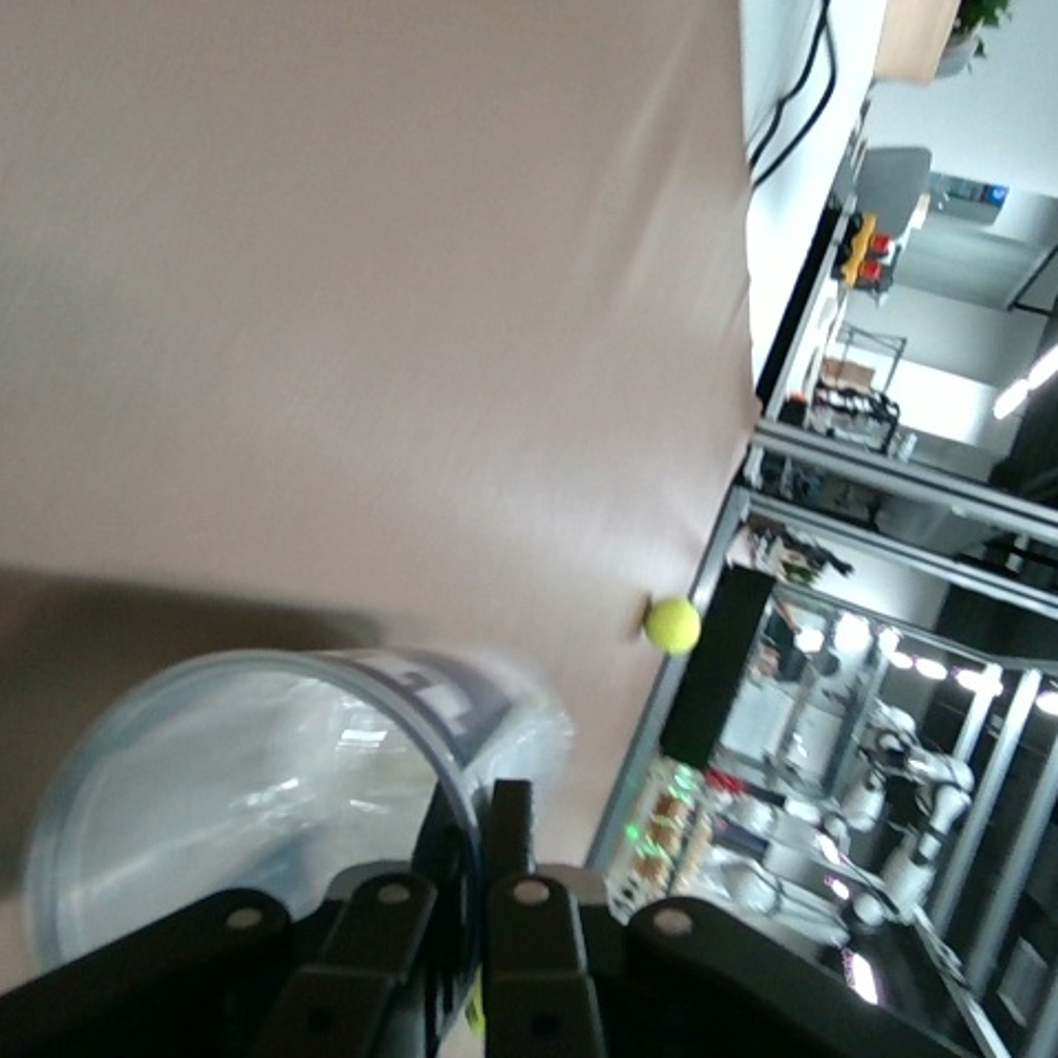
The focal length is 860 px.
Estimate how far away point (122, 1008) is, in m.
0.10
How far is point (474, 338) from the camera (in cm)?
31.6
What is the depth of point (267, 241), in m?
0.19
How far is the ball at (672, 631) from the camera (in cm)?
103.2
